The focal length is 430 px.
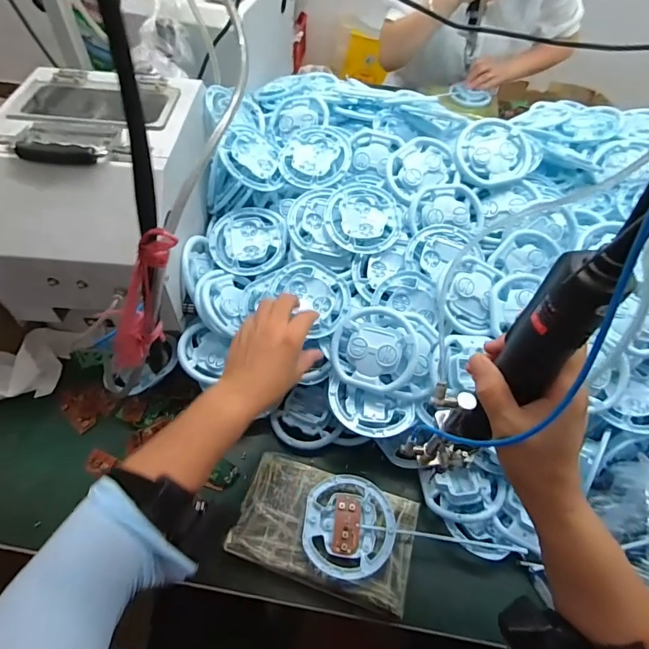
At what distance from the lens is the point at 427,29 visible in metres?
1.031

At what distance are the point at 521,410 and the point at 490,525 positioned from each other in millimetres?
285

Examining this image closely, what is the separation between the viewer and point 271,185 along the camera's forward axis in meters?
0.606

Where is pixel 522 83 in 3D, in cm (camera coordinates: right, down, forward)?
(73.3, -89.1, 159.0)

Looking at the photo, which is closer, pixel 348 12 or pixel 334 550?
pixel 334 550

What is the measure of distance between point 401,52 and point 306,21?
1039 mm

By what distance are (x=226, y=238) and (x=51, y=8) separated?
1.783ft

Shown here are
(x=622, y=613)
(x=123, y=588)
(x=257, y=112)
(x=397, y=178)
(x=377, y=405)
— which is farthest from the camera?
(x=257, y=112)

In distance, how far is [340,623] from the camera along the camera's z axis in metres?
0.647

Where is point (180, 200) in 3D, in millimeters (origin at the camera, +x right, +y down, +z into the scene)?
(-106, -91, 315)

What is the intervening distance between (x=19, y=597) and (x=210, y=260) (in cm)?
41.1

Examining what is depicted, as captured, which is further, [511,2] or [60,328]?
[511,2]

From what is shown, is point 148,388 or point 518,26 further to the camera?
point 518,26

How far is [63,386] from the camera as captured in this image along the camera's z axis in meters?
0.597

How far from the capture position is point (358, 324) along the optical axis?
527mm

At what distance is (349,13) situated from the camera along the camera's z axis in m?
1.893

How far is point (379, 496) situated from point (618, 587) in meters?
0.255

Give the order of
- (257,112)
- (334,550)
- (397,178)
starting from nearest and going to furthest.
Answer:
(334,550)
(397,178)
(257,112)

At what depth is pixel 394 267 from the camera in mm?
577

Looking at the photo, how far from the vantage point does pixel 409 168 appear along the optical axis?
0.605m

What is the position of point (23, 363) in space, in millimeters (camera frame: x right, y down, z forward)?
(-409, 54, 583)

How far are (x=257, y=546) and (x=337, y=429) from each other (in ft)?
0.550

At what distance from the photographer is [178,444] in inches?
14.60
